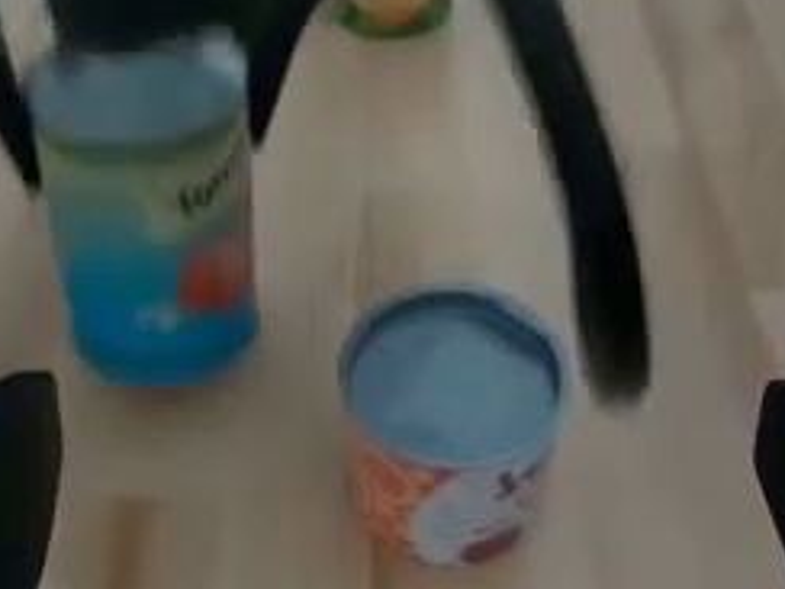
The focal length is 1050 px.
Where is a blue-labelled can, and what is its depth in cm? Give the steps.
Pixel: (146, 197)
Endpoints: (51, 228), (252, 202)
Apparent span = √((252 − 51)² + (228 − 202)²) = 203 px
Actual span ≈ 6.0 cm
Depth = focal length × actual span ÷ apparent span = 1050 × 6.0 ÷ 203 = 31.0 cm
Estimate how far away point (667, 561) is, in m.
0.314
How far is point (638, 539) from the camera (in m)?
0.320
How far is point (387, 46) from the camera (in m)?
0.493
